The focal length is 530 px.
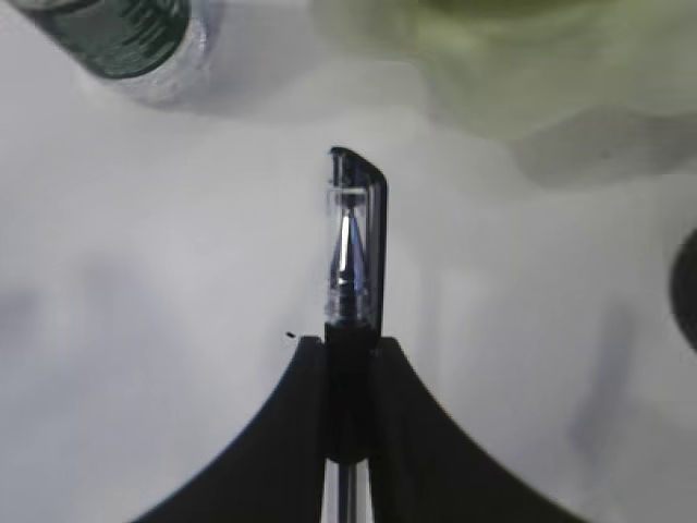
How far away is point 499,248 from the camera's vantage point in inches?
9.83

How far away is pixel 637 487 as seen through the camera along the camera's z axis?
0.229 metres

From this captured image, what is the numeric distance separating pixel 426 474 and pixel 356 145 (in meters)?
0.209

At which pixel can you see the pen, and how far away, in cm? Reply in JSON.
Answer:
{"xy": [354, 256], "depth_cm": 10.8}

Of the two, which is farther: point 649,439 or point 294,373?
point 649,439

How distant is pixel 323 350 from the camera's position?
10.7 centimetres

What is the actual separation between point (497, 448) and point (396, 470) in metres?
0.188

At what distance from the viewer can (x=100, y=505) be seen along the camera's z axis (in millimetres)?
250

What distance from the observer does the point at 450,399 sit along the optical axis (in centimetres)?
24.2

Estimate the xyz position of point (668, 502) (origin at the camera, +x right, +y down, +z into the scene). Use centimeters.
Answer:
(13.4, 11.1, 22.7)

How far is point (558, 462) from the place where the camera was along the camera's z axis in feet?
0.768

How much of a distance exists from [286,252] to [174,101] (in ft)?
0.324

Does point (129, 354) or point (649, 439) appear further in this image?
point (129, 354)

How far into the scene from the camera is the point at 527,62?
259mm

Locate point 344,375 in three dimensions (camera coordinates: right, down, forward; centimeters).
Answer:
(-0.1, 2.7, 10.6)

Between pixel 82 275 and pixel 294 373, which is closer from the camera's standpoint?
pixel 294 373

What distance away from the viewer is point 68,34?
20.9cm

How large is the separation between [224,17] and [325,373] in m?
0.237
